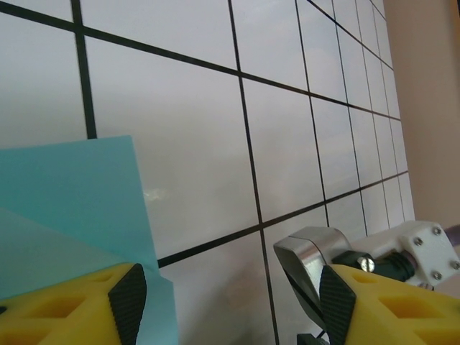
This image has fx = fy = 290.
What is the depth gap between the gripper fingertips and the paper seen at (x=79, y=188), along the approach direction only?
approx. 1.6 centimeters
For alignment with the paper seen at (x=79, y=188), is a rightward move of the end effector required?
nope
